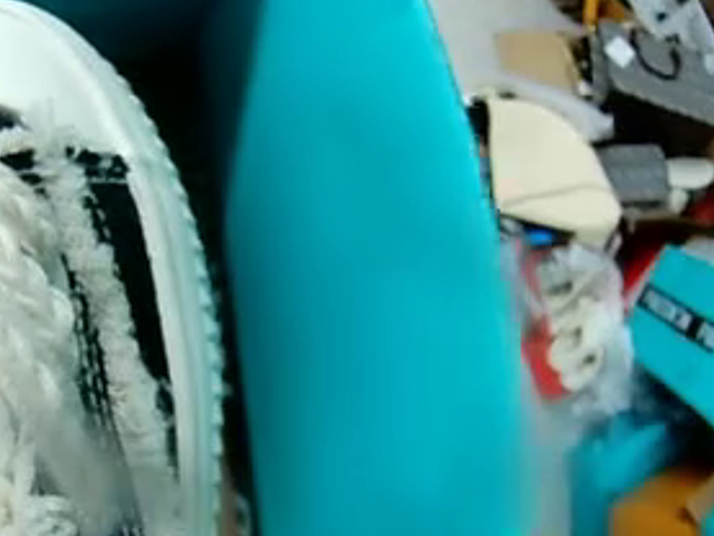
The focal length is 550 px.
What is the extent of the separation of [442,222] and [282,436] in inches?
3.90

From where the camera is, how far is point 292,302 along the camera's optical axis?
156mm

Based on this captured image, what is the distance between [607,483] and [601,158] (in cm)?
75.4

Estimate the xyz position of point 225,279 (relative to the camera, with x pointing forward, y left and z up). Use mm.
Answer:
(202, 49, -4)

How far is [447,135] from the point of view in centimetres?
9.8

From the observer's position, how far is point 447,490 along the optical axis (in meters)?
0.102

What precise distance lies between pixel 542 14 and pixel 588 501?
1377 millimetres

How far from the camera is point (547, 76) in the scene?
4.477ft

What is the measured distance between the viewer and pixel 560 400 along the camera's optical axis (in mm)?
1202

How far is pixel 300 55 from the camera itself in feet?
0.451

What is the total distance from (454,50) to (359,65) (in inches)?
53.21

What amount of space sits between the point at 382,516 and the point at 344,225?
6.9 centimetres

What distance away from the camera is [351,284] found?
0.421 ft

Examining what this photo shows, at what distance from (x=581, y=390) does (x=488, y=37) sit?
92.7 centimetres

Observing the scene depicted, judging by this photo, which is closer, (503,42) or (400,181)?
(400,181)

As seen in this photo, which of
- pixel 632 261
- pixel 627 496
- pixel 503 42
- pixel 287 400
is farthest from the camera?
pixel 503 42

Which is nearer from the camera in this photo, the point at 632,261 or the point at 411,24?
the point at 411,24

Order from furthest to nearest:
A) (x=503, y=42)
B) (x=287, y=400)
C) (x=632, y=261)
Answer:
(x=503, y=42), (x=632, y=261), (x=287, y=400)

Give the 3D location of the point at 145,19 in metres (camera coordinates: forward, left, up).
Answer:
(0.193, 0.075, 0.104)

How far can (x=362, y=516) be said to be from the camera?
0.421 ft

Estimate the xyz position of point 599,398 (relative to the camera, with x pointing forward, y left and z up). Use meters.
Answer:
(1.171, -0.583, -0.258)

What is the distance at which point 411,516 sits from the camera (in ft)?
0.367

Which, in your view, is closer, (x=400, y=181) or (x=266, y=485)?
(x=400, y=181)
